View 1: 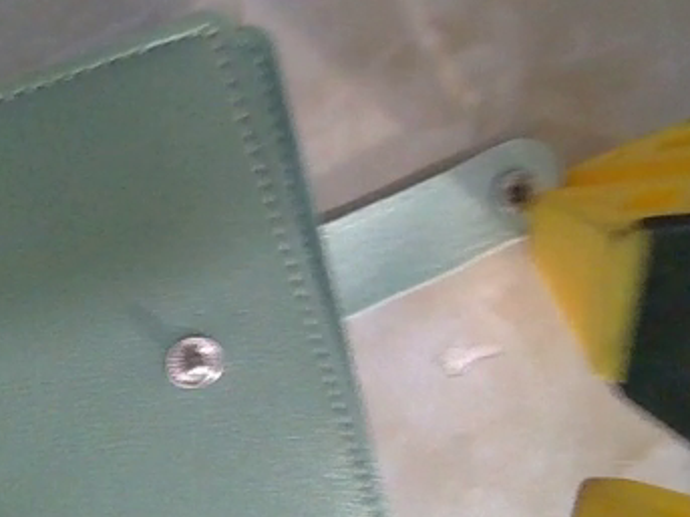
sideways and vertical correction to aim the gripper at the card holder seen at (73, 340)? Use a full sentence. Pointing the fingers straight at the card holder seen at (73, 340) calls for a shift of 3.0 cm left and 0.3 cm up.
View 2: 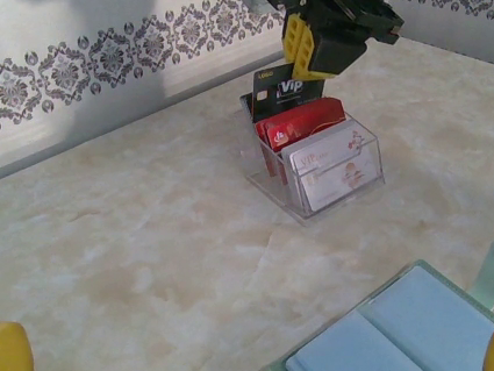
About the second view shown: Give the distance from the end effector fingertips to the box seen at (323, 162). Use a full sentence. The gap between the jaw tips and the box seen at (323, 162) is about 33.4 cm.
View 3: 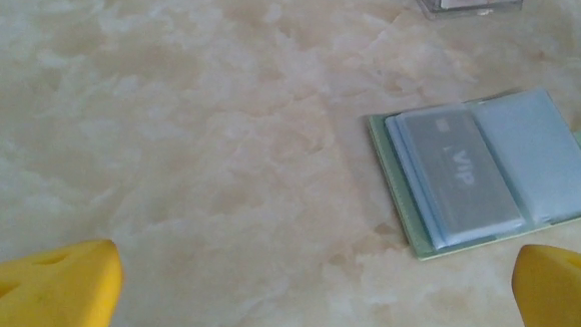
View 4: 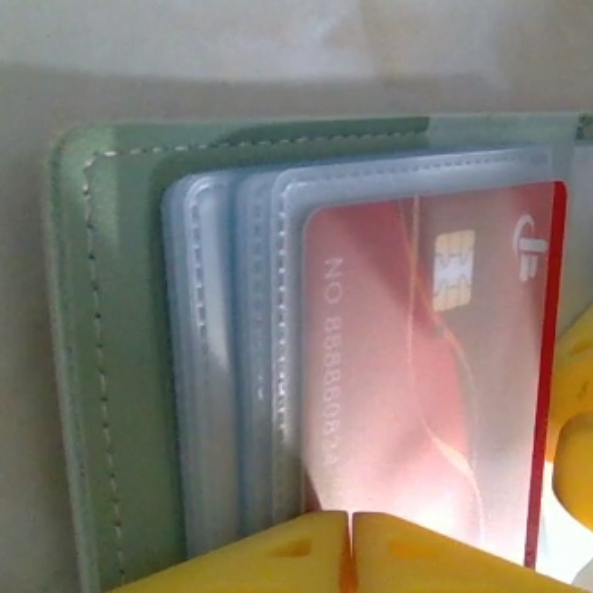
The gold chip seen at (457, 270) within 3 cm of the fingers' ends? nope
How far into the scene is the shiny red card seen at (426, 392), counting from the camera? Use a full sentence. From the lens, the shiny red card seen at (426, 392) is about 9.9 cm away.
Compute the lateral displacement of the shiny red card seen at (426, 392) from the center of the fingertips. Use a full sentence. Measured sideways from the fingers, the position of the shiny red card seen at (426, 392) is 1.1 cm right.
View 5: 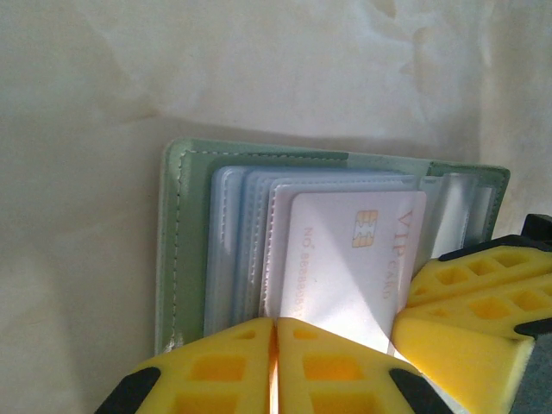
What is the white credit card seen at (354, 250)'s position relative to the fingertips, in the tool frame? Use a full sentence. Expressed in the hand's own frame, the displacement to the white credit card seen at (354, 250) is 2.3 cm right, 1.9 cm up and 1.3 cm forward.
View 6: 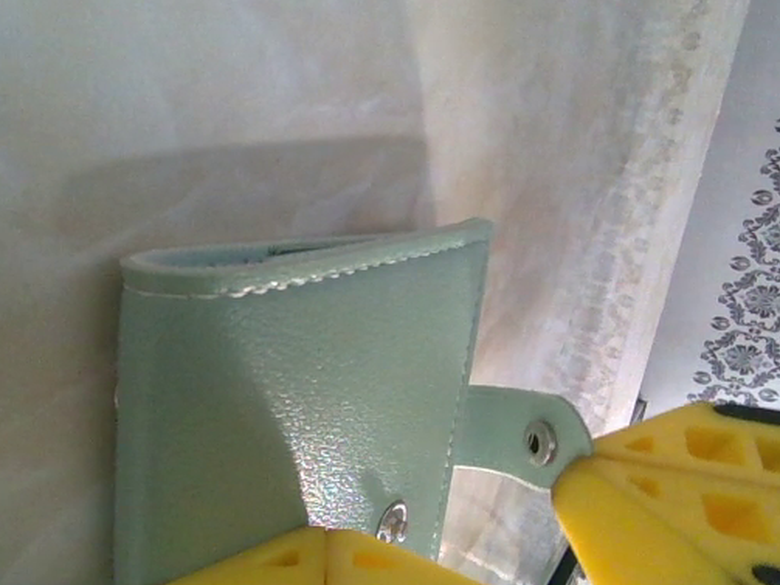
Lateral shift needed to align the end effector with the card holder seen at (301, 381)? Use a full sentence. The lateral offset of the card holder seen at (301, 381) from the gripper fingertips is 0.3 cm left.
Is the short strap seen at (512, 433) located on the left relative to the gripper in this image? nope
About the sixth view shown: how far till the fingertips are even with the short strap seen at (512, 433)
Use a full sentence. Projected onto the approach axis, the distance from the fingertips to the short strap seen at (512, 433) comes to 4.3 cm.
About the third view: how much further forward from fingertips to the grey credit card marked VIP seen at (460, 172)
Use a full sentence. Moving straight along its axis, the tool tip reaches the level of the grey credit card marked VIP seen at (460, 172) after 15.5 cm.
